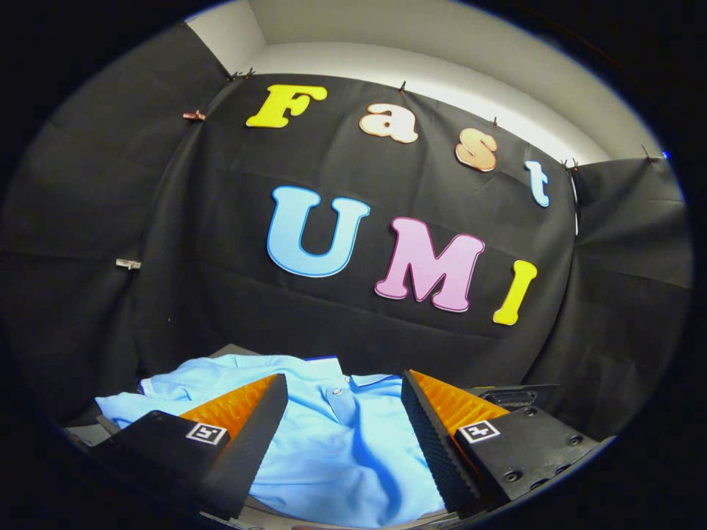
Q: Depth to the point at (x=541, y=193), please.
A) 43.3 centimeters
B) 85.2 centimeters
C) 22.0 centimeters
A: B
Q: Let me know how far beyond the point at (x=230, y=173) the point at (x=528, y=246) sits along the viewing direction.
A) 30.6 centimeters
B) 14.3 centimeters
C) 65.3 centimeters
A: B
Q: What's the camera depth reading for the point at (x=405, y=232)?
A) 78.2 centimeters
B) 51.1 centimeters
A: A
Q: How far from the camera would you say the point at (x=188, y=182) is?
A) 117.3 centimeters
B) 65.5 centimeters
A: B
Q: Checking: how far is the point at (x=367, y=353) from my camera right now?
A) 77.1 centimeters
B) 35.5 centimeters
C) 16.3 centimeters
A: A
Q: How far away does the point at (x=406, y=352) sit from the point where this was shot?
A) 78.5 centimeters
B) 115.3 centimeters
A: A
